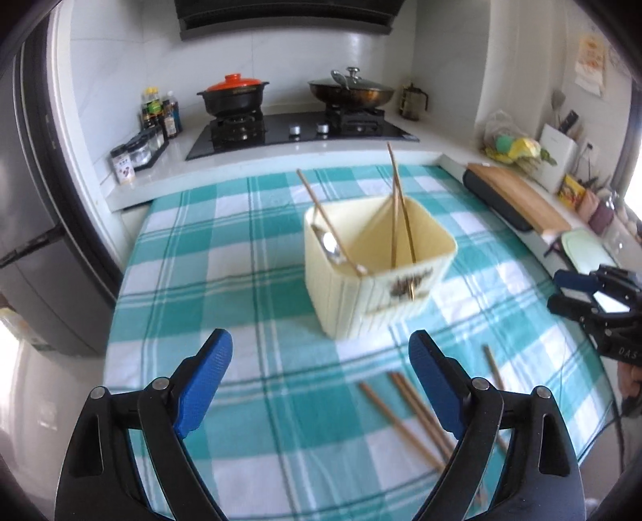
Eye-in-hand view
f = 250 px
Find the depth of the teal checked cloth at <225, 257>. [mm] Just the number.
413
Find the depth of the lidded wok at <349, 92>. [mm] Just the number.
647
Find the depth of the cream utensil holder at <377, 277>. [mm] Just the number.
225
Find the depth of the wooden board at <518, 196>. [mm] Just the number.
472
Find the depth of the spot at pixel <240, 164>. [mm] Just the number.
563
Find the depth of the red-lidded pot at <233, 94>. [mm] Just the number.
605
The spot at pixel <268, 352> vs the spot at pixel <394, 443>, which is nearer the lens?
spot at pixel <394, 443>
